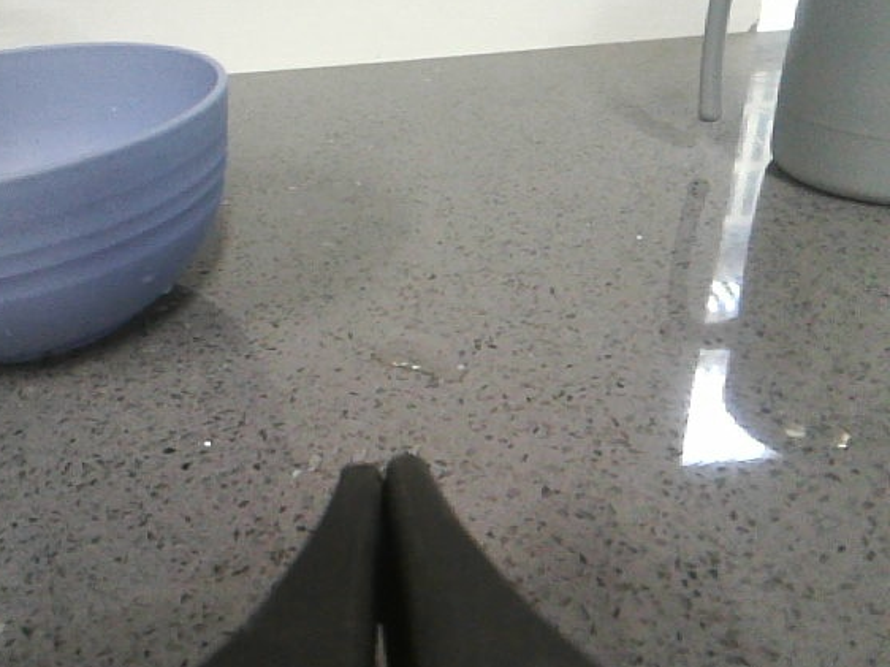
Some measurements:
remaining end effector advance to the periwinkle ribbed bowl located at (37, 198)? The periwinkle ribbed bowl is 8.7cm ahead.
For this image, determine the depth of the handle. I'd estimate 32.8cm.
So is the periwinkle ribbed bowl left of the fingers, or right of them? Confirmed: left.
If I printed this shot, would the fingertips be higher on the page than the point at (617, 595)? Yes.
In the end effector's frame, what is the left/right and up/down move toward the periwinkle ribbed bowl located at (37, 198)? It's 8.4cm left and 2.9cm up in the gripper's frame.
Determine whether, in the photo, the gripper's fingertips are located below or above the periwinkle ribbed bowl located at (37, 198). The gripper's fingertips appear below the periwinkle ribbed bowl located at (37, 198) in the photo.
